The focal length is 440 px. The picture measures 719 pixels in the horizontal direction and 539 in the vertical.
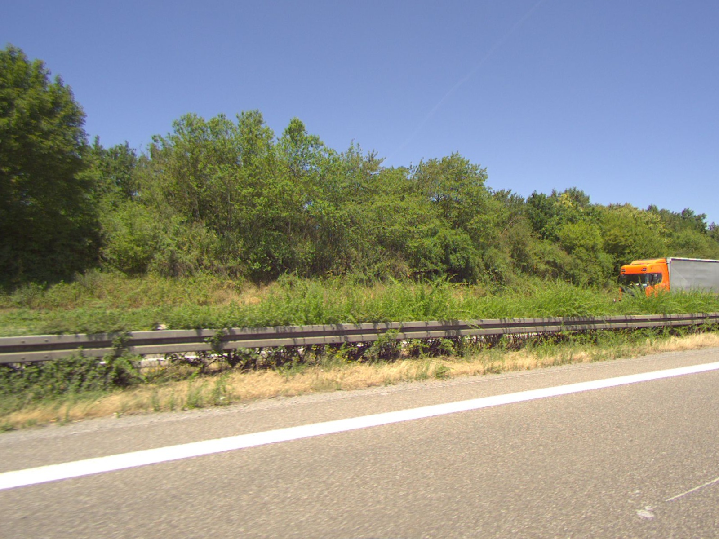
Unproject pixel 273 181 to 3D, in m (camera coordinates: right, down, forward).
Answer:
(-5.62, -5.54, 29.34)

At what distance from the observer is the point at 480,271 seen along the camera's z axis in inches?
1541

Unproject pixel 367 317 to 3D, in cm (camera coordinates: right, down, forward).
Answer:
(15, 80, 761)

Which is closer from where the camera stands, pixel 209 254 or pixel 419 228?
pixel 209 254

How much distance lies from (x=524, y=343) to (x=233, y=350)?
5.49 m

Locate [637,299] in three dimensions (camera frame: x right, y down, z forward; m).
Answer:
(7.62, 0.78, 11.79)

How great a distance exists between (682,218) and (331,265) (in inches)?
2748

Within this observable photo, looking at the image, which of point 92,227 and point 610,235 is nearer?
point 92,227

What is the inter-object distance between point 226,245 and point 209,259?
1.46 metres

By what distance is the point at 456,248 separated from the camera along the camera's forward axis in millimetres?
37170

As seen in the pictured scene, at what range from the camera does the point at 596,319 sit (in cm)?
1042

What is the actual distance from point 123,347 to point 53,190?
25006mm

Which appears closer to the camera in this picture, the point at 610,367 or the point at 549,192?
the point at 610,367

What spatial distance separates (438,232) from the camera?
120 ft

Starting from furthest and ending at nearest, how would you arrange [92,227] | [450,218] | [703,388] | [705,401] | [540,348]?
[450,218] → [92,227] → [540,348] → [703,388] → [705,401]

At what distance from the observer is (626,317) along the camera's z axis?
11.0 m

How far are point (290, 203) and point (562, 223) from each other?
104 feet

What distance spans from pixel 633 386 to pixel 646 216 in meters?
78.1

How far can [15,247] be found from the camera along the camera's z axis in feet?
79.7

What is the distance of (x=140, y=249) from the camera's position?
27.3 m

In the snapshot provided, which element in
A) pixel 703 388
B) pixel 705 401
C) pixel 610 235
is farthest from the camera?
pixel 610 235

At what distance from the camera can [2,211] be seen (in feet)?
74.1

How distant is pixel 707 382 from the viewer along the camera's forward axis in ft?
20.8
